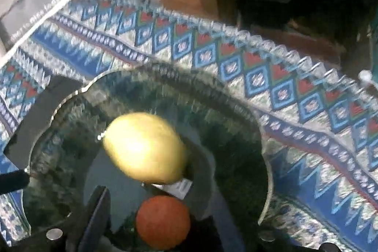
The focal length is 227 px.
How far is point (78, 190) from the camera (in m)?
0.25
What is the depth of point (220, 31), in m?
0.27
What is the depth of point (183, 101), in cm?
24.1
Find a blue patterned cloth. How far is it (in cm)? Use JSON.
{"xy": [335, 154], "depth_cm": 16.6}
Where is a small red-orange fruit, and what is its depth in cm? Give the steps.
Position in the image: (163, 222)
Opposite edges: (135, 222), (191, 222)
Apparent size = 191 − 135 = 56 px
Actual size ≈ 4.5 cm
Depth = focal length × actual size ÷ apparent size = 227 × 4.5 ÷ 56 = 18.2 cm
